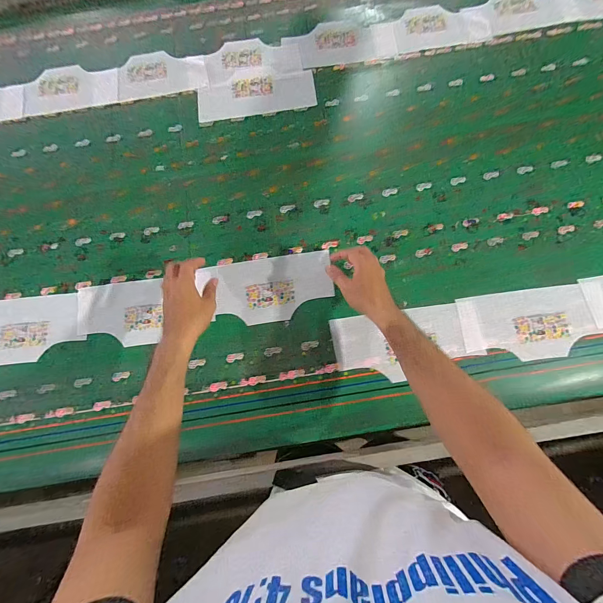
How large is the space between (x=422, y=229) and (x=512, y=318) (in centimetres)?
25.3

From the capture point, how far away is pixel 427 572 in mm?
233

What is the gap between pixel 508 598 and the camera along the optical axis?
20.4cm

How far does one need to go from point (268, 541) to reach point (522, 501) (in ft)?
0.88

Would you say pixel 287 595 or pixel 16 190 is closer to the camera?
pixel 287 595

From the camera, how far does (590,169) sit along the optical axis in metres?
0.66

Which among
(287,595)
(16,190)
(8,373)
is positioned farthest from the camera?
(16,190)

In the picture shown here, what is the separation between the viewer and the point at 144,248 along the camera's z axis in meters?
0.64

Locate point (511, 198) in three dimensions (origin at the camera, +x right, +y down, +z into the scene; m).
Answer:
(0.464, -0.226, 0.639)

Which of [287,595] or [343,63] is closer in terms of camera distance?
[287,595]

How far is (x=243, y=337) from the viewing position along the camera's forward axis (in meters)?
0.59

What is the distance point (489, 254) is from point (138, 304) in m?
0.75

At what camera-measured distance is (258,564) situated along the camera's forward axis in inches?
11.24

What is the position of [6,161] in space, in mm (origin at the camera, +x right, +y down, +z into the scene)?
(-721, -343, 709)

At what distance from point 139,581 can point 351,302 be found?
1.403ft

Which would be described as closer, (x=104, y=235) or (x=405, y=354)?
(x=405, y=354)

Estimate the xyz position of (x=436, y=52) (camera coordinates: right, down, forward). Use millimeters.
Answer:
(346, -641, 746)

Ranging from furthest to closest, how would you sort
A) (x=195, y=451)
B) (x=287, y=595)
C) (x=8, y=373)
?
(x=8, y=373)
(x=195, y=451)
(x=287, y=595)

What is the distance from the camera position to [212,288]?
1.698 feet

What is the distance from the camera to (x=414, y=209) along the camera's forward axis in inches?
25.20

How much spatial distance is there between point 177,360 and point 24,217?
0.60 m

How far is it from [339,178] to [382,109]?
0.716 feet

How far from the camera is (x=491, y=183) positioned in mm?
650
